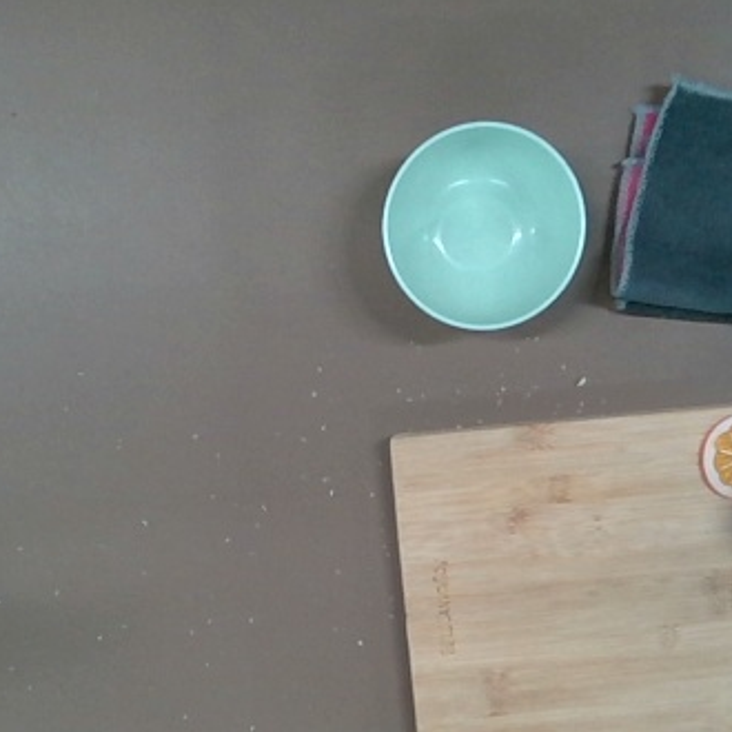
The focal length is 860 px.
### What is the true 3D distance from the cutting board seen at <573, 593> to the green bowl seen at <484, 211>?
10.2 inches.

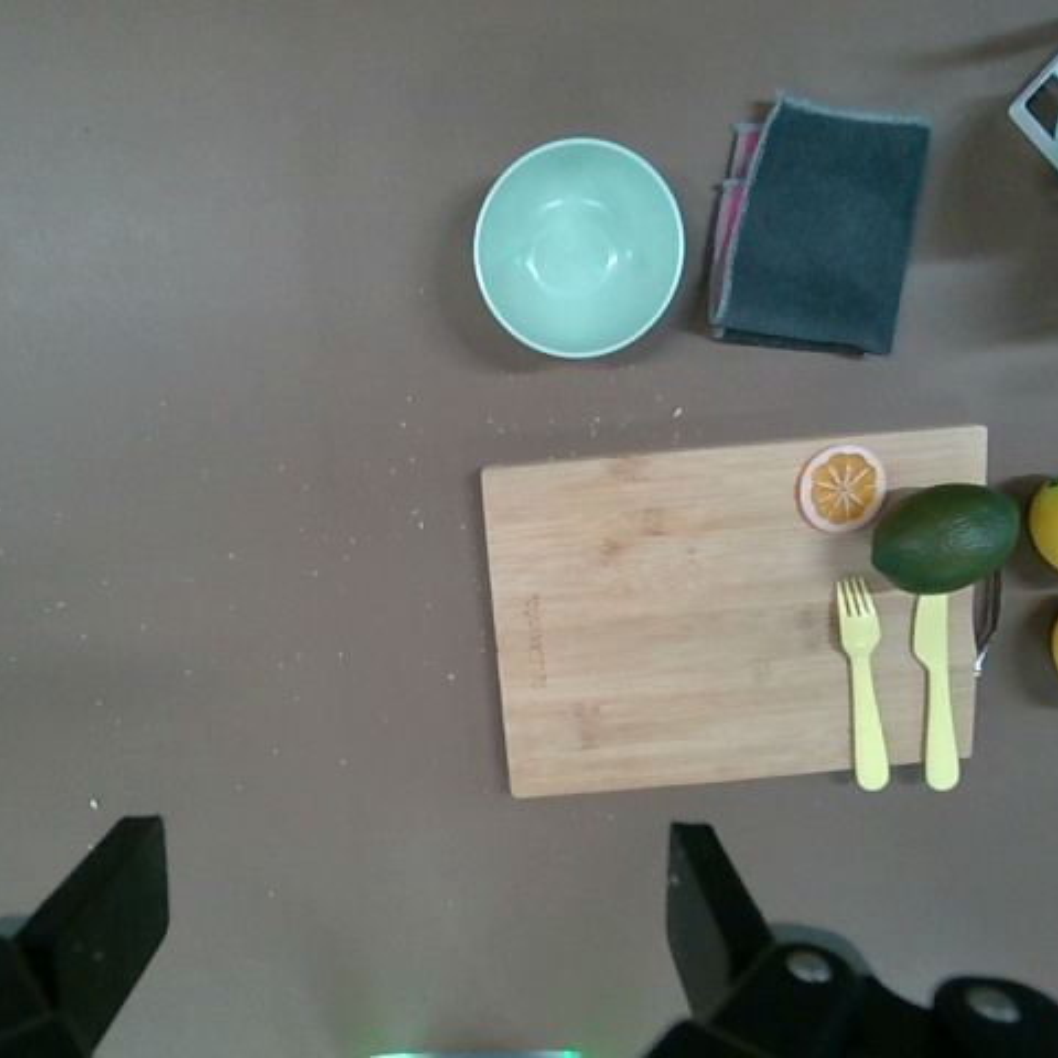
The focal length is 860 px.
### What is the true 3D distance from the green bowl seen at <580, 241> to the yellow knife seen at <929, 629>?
13.6 inches.

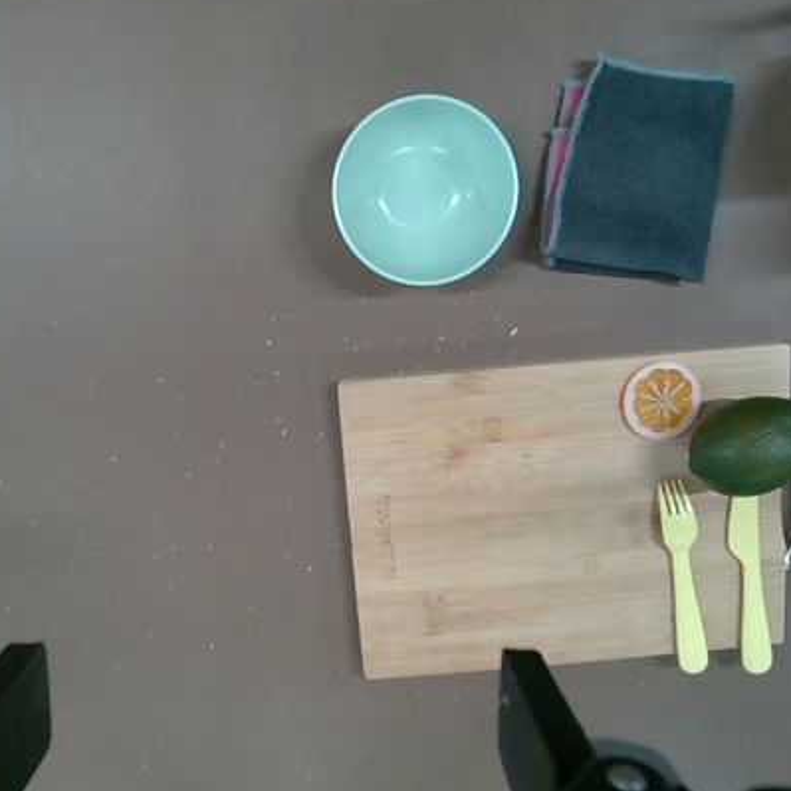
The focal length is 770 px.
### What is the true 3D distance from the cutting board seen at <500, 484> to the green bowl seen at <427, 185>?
8.8 inches.

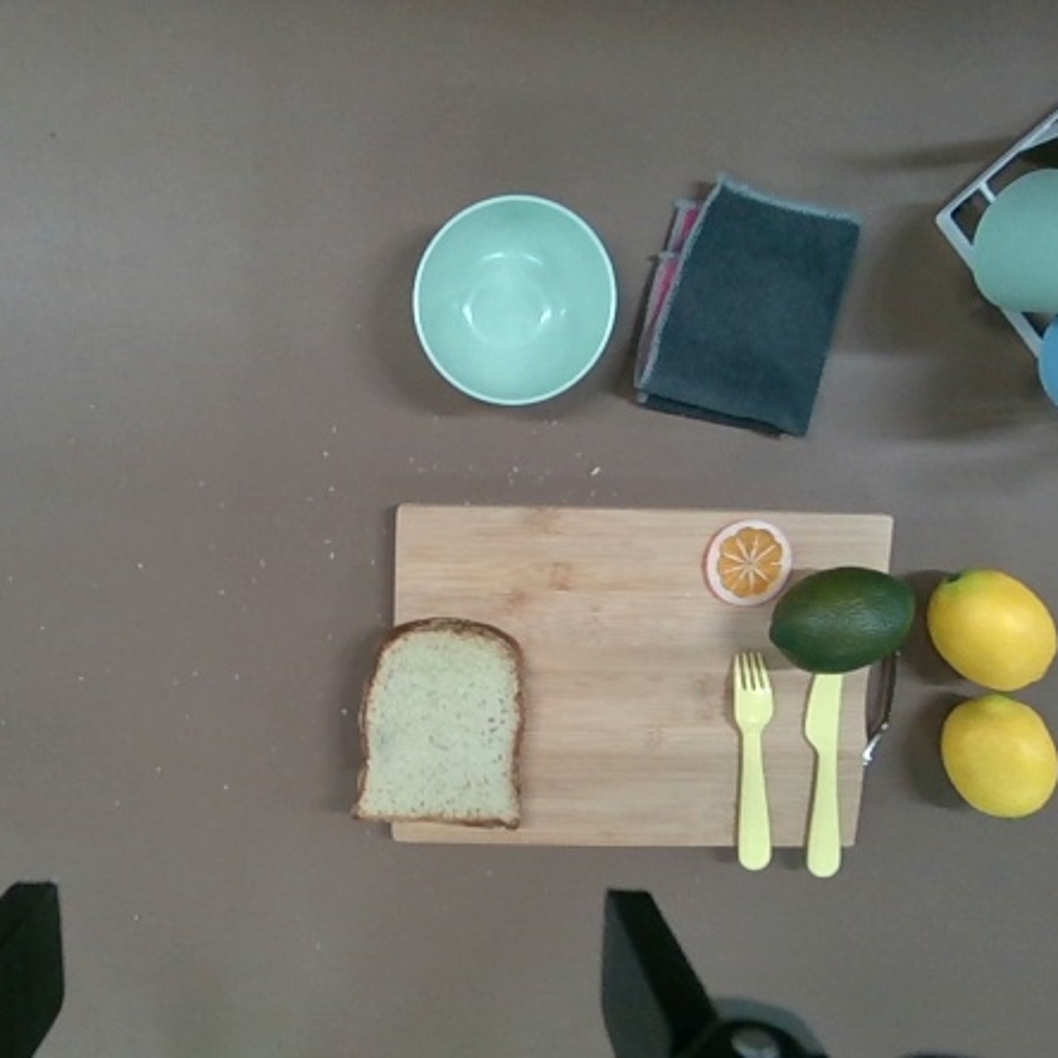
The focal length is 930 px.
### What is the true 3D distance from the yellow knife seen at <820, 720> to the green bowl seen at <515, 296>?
13.8 inches.

